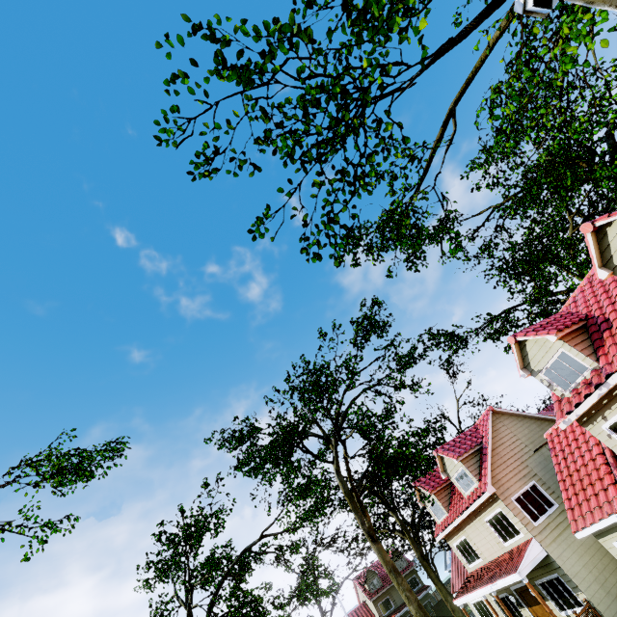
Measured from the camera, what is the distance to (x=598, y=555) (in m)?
14.4

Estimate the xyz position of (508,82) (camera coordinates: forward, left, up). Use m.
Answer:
(7.25, -4.70, 5.31)

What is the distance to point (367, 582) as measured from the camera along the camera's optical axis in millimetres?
44938

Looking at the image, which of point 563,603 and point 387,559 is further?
point 387,559

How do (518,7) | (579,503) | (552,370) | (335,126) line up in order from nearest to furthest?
(518,7) → (335,126) → (552,370) → (579,503)

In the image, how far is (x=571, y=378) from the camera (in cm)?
1156

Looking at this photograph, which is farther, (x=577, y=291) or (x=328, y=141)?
(x=577, y=291)

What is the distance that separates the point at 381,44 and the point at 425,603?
61910mm

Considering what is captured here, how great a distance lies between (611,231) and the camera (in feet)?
30.9

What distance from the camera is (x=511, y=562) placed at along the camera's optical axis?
1502cm

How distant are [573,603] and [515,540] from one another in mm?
2721

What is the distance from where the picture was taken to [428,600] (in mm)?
43844

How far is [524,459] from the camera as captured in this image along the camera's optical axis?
17766 mm

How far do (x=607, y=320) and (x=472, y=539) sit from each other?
1570 cm

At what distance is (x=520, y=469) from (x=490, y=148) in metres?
17.8

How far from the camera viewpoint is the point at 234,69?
18.0 ft

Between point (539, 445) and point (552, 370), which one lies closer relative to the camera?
point (552, 370)

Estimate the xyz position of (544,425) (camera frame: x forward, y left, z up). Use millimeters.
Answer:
(19531, -14923, -7416)

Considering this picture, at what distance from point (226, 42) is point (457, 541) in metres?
27.2

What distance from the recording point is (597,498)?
12.7m

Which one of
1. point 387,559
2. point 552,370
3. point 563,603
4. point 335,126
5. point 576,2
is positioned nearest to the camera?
point 576,2

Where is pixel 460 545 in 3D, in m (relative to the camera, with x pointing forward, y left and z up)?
(20.14, -9.91, -15.45)

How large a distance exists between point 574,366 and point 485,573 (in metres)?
14.0
